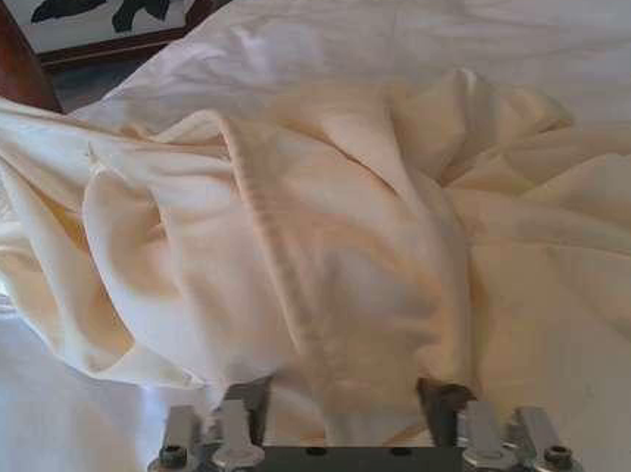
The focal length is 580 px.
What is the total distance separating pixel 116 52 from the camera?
328.5 centimetres

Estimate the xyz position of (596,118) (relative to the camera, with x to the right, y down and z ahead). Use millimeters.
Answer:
(217, -91, 448)

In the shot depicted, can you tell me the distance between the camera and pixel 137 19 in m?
3.176

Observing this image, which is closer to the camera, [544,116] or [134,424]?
[134,424]

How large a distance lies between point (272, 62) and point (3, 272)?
0.460m

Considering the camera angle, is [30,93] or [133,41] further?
[133,41]

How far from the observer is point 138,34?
10.502ft

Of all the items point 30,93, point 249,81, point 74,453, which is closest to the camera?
point 74,453

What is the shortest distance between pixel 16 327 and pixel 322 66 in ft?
1.506

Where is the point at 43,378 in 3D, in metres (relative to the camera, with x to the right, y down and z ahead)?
(-0.154, 0.081, 0.320)

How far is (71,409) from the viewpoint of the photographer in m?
0.296

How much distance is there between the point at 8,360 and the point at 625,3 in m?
0.706

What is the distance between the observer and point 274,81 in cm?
68.8

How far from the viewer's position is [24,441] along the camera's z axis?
0.285 metres

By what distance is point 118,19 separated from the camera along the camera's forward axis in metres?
3.221

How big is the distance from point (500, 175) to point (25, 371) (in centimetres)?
28.6

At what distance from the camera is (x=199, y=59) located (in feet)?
2.674

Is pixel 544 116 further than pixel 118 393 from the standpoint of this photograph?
Yes

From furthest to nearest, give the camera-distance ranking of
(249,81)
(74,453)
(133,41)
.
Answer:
(133,41)
(249,81)
(74,453)

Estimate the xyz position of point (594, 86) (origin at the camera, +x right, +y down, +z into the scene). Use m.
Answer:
(0.238, -0.128, 0.495)

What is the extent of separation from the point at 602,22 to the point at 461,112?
1.276ft

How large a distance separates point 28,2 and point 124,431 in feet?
15.108

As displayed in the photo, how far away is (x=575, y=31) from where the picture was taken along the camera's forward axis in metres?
0.629
